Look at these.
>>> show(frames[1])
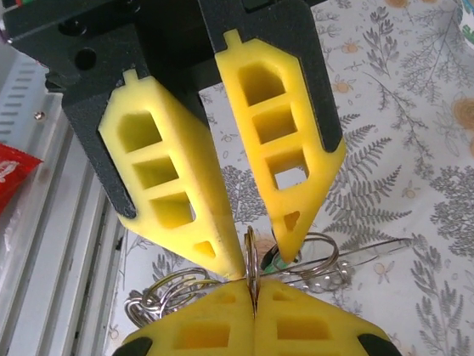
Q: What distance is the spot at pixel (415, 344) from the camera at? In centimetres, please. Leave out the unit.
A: 23.1
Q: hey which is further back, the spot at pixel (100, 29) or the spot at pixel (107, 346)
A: spot at pixel (107, 346)
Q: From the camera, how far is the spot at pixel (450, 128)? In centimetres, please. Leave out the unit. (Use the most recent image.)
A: 30.7
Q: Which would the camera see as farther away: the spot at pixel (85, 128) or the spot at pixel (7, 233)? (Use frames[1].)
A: spot at pixel (7, 233)
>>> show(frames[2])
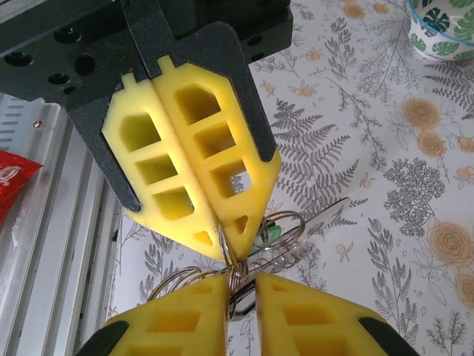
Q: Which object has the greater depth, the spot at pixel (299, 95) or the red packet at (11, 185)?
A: spot at pixel (299, 95)
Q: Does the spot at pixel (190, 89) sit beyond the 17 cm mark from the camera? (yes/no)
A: no
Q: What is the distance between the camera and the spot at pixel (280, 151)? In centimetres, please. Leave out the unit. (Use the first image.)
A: 8.9
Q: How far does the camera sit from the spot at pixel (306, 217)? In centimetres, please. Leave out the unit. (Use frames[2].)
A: 27.4
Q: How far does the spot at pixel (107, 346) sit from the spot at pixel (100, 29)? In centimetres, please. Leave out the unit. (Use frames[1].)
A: 22.6
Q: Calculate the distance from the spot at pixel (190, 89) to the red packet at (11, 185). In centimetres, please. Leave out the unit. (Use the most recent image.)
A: 27.1
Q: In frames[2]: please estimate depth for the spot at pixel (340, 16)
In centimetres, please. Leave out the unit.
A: 38.9
